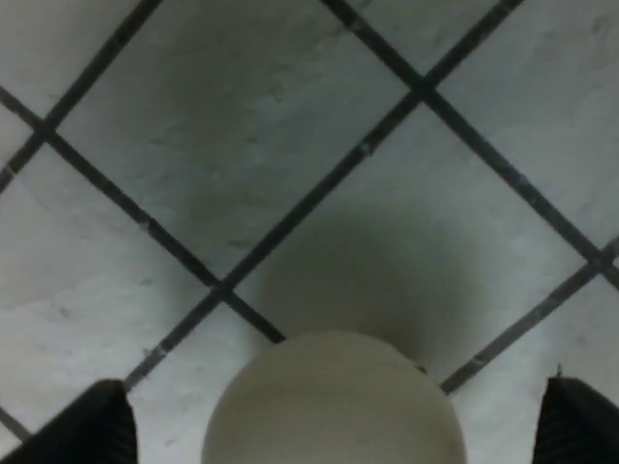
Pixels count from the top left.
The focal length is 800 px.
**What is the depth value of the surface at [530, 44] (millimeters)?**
Looks like 125 mm.

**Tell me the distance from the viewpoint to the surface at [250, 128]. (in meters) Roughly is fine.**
0.13 m, roughly.

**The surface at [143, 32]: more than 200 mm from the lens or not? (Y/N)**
N

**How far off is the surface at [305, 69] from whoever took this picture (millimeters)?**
Roughly 130 mm from the viewpoint.

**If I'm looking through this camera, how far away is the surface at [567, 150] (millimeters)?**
130 mm.

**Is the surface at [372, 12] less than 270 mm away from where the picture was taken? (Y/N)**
Y

